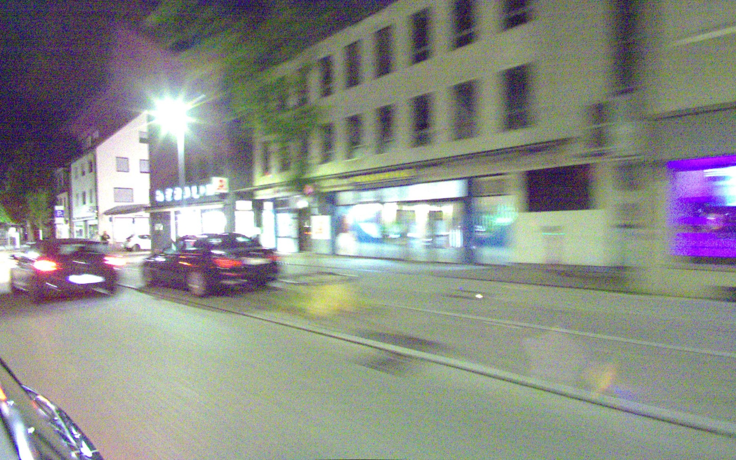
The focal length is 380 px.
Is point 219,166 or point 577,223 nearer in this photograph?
point 577,223

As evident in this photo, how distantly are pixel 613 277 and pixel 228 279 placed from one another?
916 centimetres

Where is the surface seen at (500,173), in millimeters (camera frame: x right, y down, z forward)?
(4306, -1668, 11951)

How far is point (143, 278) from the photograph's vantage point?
1060 centimetres

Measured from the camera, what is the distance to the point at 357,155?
16.8 metres

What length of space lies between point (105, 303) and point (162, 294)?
1.23 metres

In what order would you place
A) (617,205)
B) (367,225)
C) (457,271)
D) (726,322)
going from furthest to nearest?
(367,225)
(457,271)
(617,205)
(726,322)

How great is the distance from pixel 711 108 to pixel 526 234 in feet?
18.0

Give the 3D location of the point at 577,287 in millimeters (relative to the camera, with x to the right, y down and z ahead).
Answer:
(4723, 1253, 8398)

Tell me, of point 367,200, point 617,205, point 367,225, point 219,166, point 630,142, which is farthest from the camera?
point 219,166

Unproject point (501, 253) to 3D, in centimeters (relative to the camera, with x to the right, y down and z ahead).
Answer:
(446, 77, 1223)

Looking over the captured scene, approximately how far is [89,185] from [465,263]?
132ft

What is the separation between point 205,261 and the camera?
826 cm

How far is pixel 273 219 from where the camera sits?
21048 millimetres

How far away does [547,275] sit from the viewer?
34.0ft

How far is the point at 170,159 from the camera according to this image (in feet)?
82.6

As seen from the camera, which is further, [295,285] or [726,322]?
[295,285]

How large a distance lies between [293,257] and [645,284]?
15.2 metres

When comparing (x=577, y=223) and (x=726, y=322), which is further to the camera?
(x=577, y=223)

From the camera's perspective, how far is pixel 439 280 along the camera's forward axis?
401 inches

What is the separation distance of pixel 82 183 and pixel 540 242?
45.5 metres

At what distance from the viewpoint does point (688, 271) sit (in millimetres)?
6812

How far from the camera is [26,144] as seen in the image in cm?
3160
